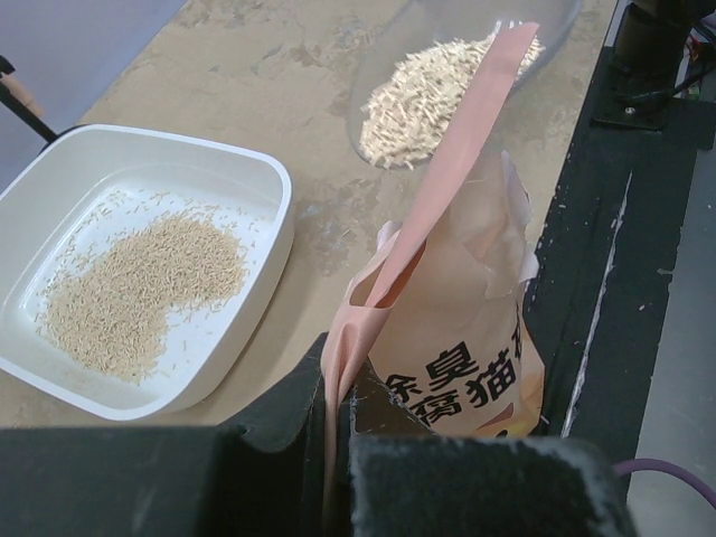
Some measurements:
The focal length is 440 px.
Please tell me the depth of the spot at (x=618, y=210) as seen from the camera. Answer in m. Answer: About 0.406 m from the camera.
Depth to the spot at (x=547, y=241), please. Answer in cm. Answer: Roughly 41.1 cm.
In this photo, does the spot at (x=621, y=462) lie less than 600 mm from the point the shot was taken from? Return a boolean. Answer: True
